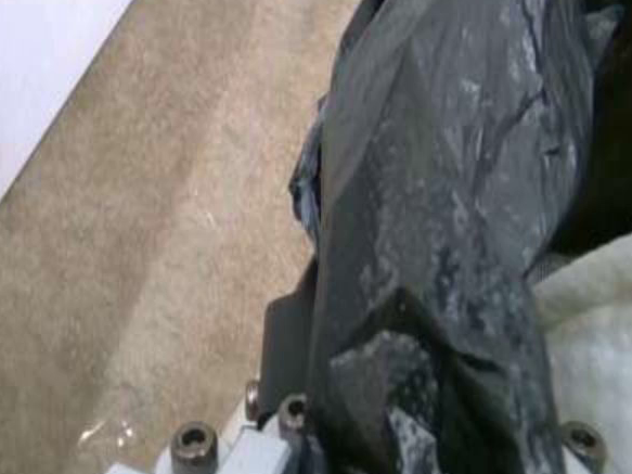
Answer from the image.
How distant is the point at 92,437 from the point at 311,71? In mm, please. My estimate is 489mm.
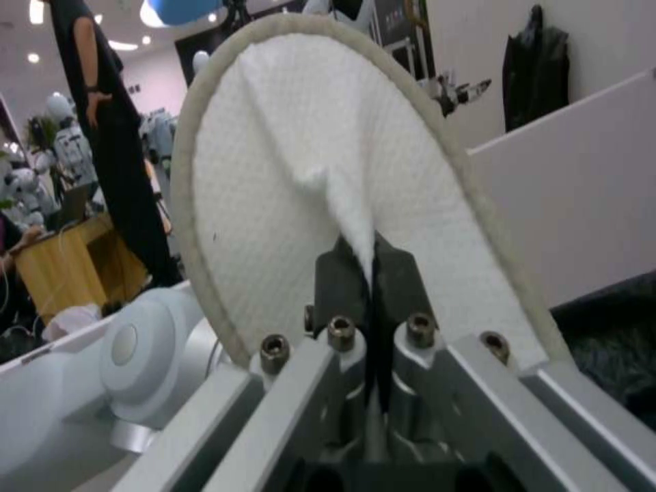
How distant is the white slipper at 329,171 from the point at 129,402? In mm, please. My estimate is 226mm.
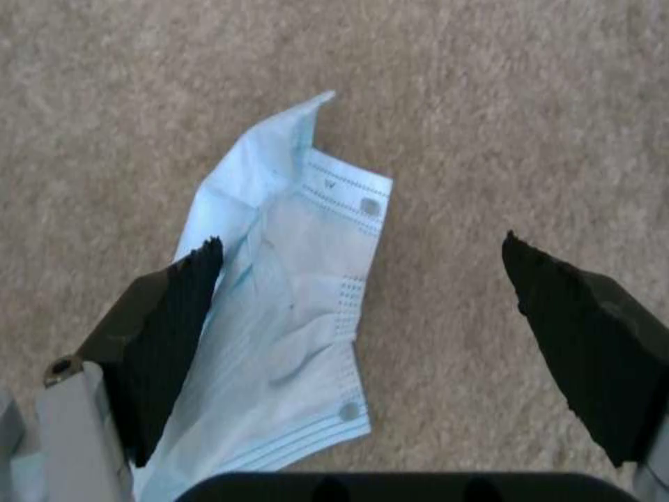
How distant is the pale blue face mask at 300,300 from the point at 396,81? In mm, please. My estimate is 78mm.
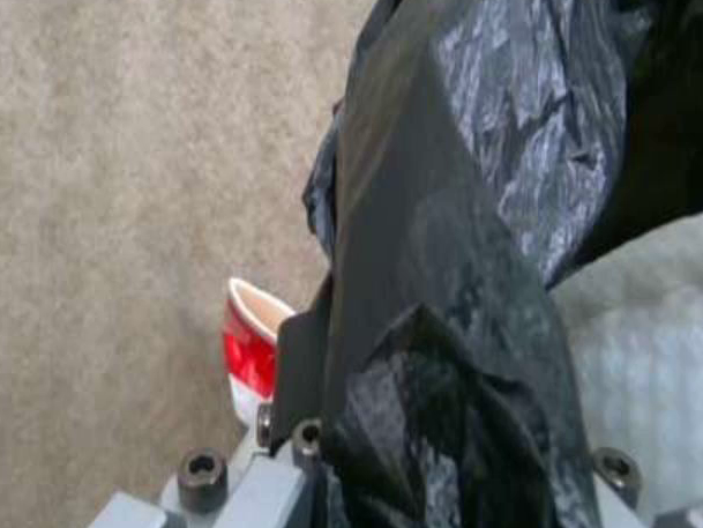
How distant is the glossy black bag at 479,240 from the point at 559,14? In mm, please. My estimate is 52mm.
